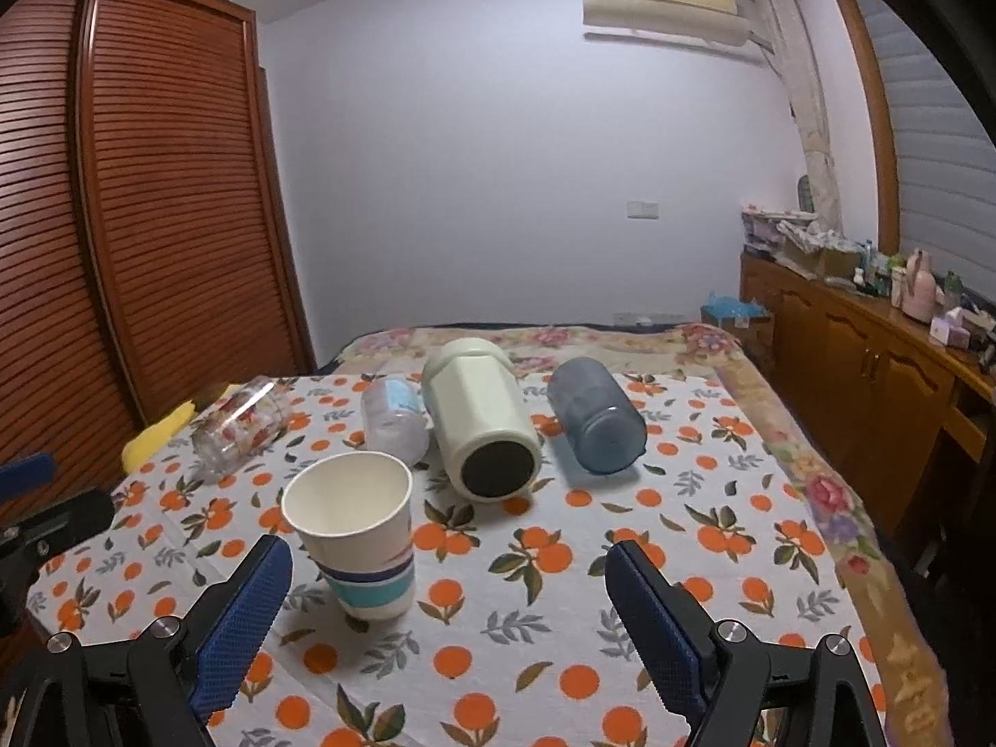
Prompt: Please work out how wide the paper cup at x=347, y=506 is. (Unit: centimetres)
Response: 5.4 cm

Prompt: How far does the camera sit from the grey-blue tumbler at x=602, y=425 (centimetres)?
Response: 30.5 cm

